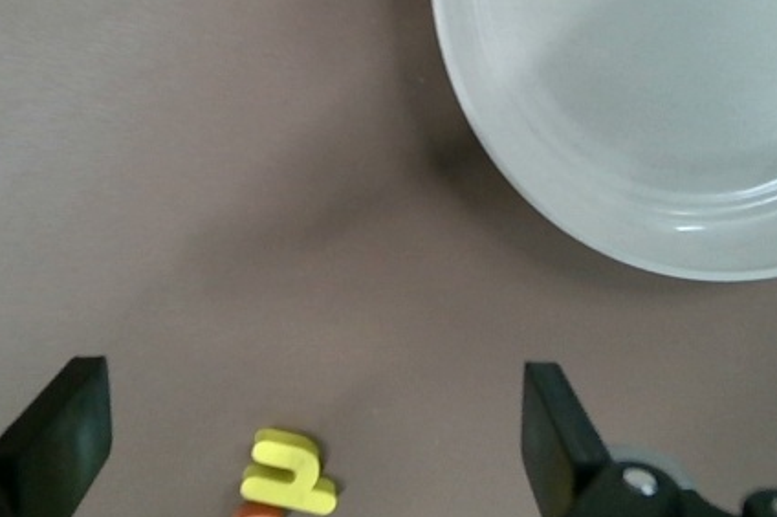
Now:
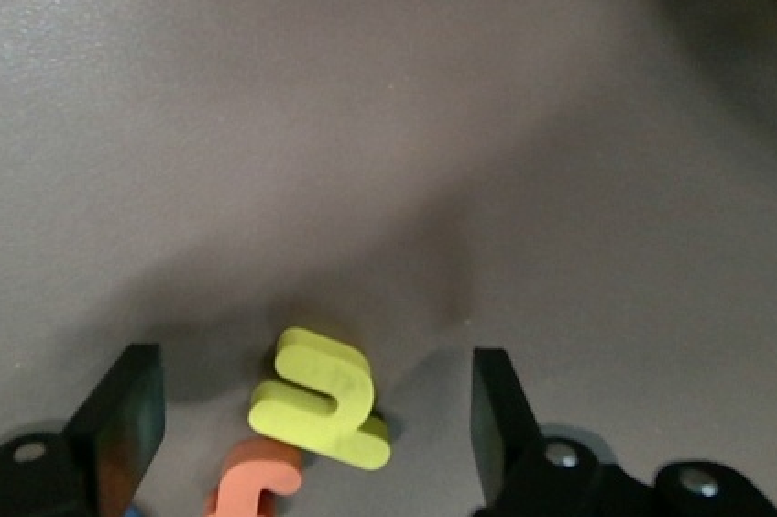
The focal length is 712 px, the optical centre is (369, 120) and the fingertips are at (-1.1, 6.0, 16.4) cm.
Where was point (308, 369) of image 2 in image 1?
[274, 455]
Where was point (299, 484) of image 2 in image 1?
out of view
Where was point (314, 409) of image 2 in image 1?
[281, 480]
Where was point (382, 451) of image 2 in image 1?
[330, 502]
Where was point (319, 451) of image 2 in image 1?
[289, 506]
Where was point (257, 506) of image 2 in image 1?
out of view
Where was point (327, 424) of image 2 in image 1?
[291, 488]
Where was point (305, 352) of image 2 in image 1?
[271, 444]
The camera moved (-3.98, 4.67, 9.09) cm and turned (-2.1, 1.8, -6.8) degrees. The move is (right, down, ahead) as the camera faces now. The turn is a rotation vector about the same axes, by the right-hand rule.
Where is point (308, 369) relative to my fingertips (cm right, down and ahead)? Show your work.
In image 1: (274, 455)
Lens distortion: small
With the camera's turn undone = (274, 455) rotated by (2.1, -1.8, 6.8) degrees = (216, 411)
Shift in x = 216 - 308 = -92 px
Pixels from centre = 216 - 369 = -153 px
Depth = (focal length · move right - pixels from centre · move ahead) / shift = (712 · (-3.98) - (-153) · 9.09) / (-92) = (-2833.76 - (-1390.77)) / (-92) = -1442.99 / (-92) = 15.7 cm
Right of the camera = (x - centre x) · depth / focal length = (308 - 369) · 15.7 / 712 = -1.3 cm
Down from the camera = (y - centre y) · depth / focal length = (369 - 120) · 15.7 / 712 = 5.5 cm
From the fingertips = (right, down, depth) - fingertips = (-1.3, 5.5, 15.7) - (-1.1, 6.0, 16.4) = (-0.2, -0.5, -0.7) cm
Would closing now pinch that exact spot? yes
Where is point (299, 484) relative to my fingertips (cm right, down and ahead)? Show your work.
In image 1: out of view, so can't triangulate
Depth by eye ≈ 16.7 cm
Right of the camera = (x - centre x) · depth / focal length = (299 - 369) · 16.7 / 712 = -1.6 cm
Down from the camera = (y - centre y) · depth / focal length = (484 - 120) · 16.7 / 712 = 8.5 cm
From the fingertips = (right, down, depth) - fingertips = (-1.6, 8.5, 16.7) - (-1.1, 6.0, 16.4) = (-0.5, 2.5, 0.3) cm
Would closing now pinch that exact spot? no
